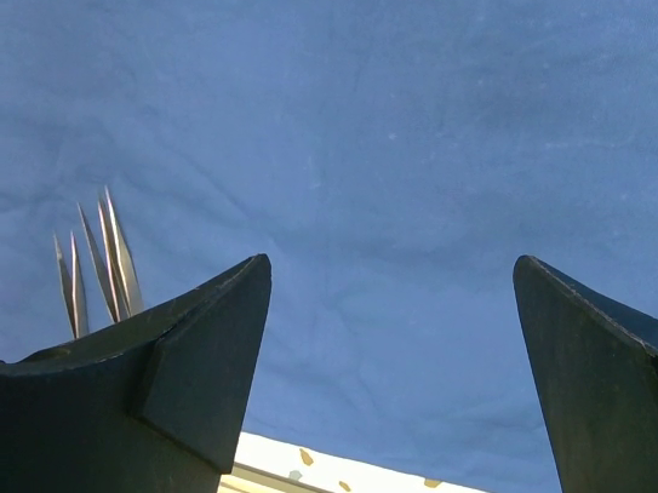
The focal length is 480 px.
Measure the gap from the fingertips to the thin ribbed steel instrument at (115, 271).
About 11.0 inches

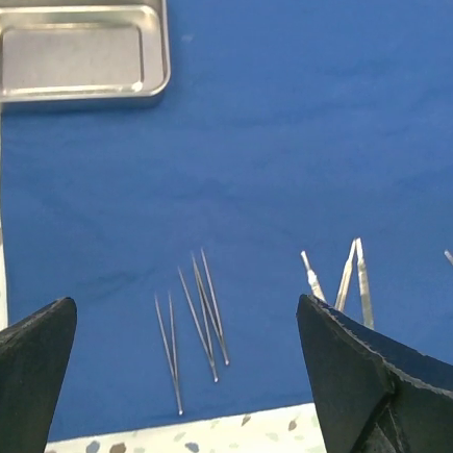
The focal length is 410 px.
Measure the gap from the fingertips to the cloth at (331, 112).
About 17.3 inches

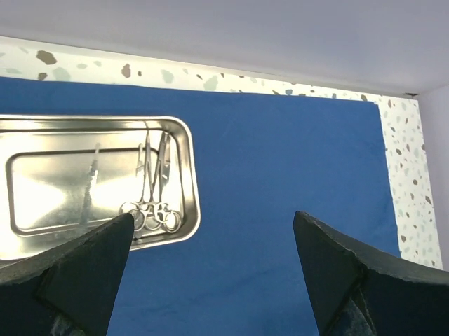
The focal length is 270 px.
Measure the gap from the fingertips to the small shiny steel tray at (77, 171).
About 10.3 inches

